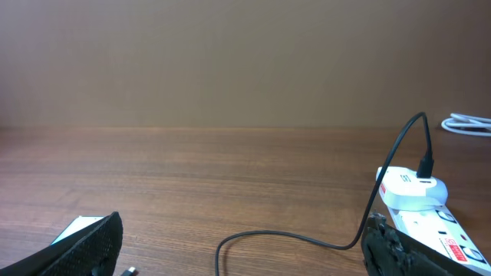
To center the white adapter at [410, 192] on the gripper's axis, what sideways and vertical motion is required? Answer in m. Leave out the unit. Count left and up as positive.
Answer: (-0.20, -0.11)
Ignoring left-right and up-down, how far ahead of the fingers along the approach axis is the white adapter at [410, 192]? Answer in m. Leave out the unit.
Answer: 0.18
